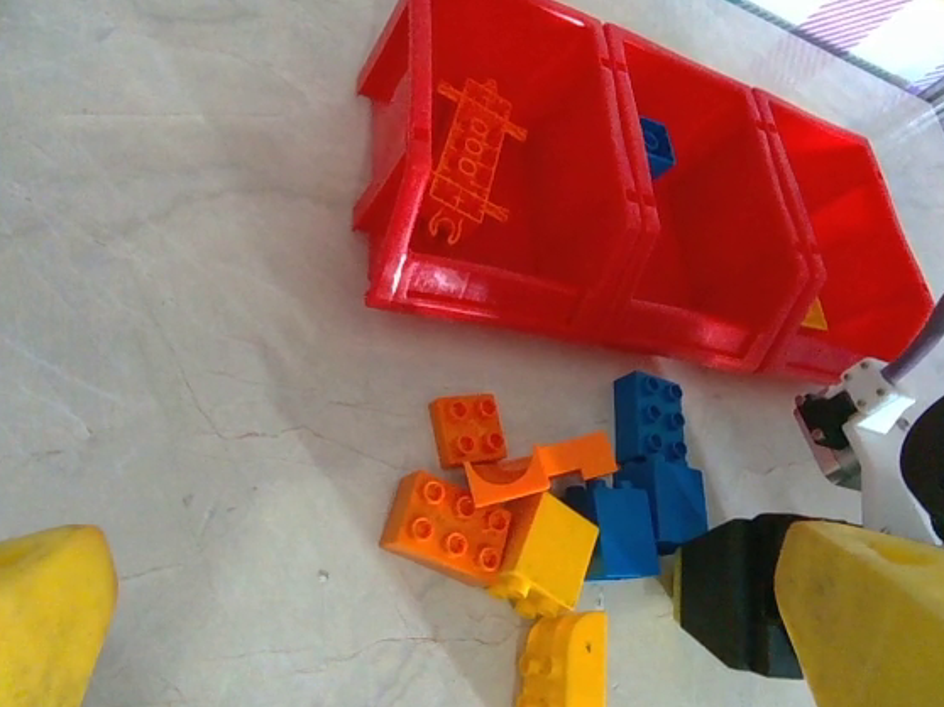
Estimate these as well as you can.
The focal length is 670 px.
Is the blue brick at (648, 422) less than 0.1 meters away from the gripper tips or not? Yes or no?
No.

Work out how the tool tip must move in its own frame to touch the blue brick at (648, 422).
Right 0.110 meters, down 0.133 meters, forward 0.219 meters.

